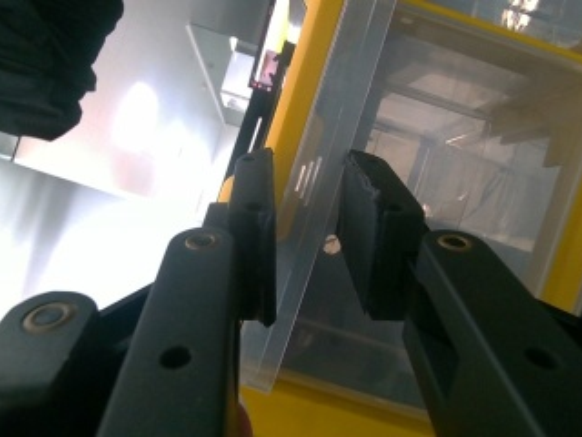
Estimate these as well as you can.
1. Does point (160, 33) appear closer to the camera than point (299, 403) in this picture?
no
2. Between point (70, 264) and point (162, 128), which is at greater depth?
point (162, 128)
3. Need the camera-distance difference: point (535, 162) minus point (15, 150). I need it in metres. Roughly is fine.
-1.4 m
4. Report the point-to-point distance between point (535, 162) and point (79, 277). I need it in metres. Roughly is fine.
1.7 m
